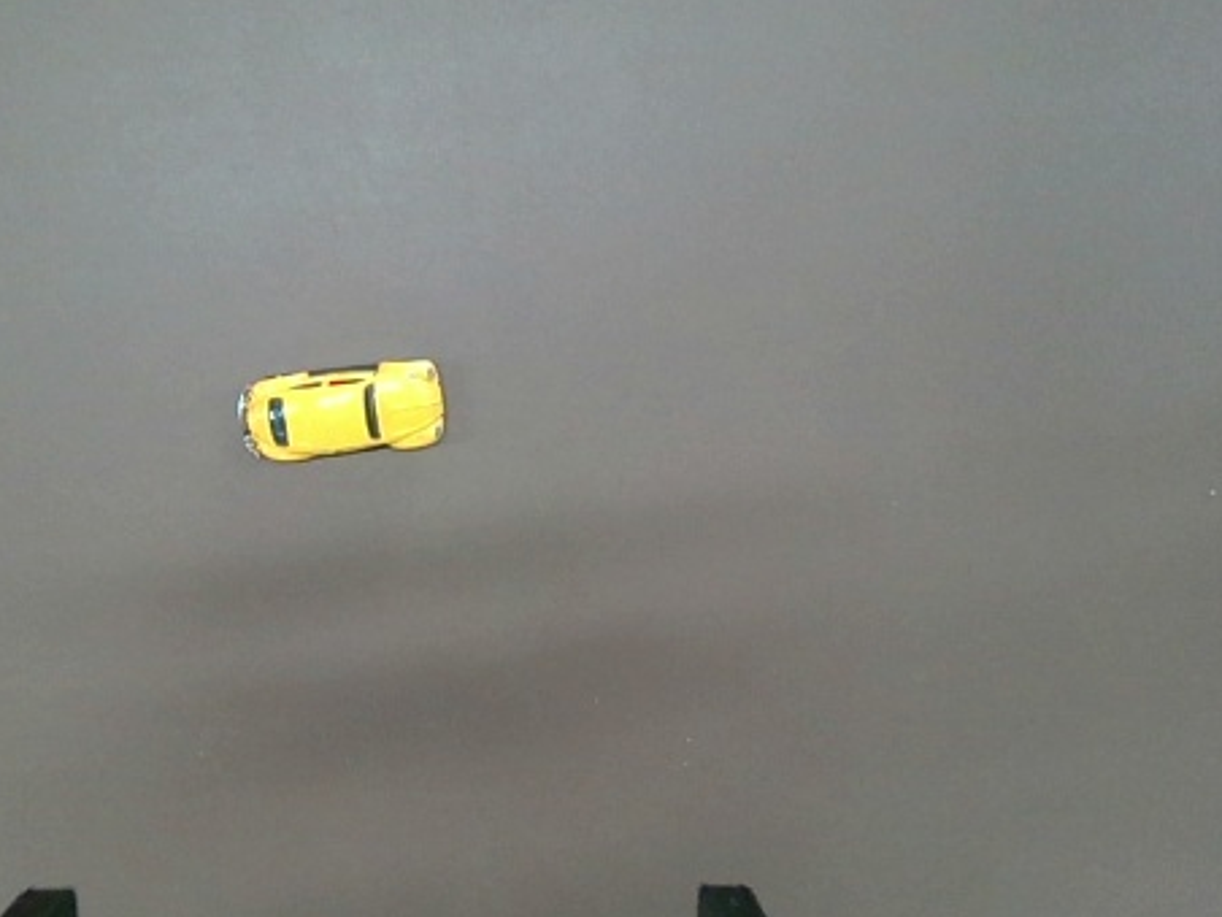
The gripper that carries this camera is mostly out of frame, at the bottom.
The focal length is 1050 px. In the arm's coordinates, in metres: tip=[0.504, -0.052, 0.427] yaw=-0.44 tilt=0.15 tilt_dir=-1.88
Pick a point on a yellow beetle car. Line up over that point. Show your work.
Yellow beetle car: at (360, 407)
Going straight down, the gripper lands at: (422, 441)
Gap right in the image ≈ -0.032 m
Gap up in the image ≈ 0.021 m
Image right, in the arm's axes = (cos(yaw), sin(yaw)) = (cos(-0.44), sin(-0.44)) = (0.905, -0.426)
Image up, in the arm's axes = (-sin(yaw), cos(yaw)) = (0.426, 0.905)
Move = gap right × image right + gap up × image up = -0.032 × (0.905, -0.426) + 0.021 × (0.426, 0.905) = (-0.020, 0.033) m
Goal = tip + move = (0.504, -0.052) + (-0.020, 0.033) = (0.484, -0.019) m
Distance to move = √((-0.020)² + 0.033²) = 0.039 m
Already lined up (within 0.02 m)? 0.039 ≥ 0.02, so no
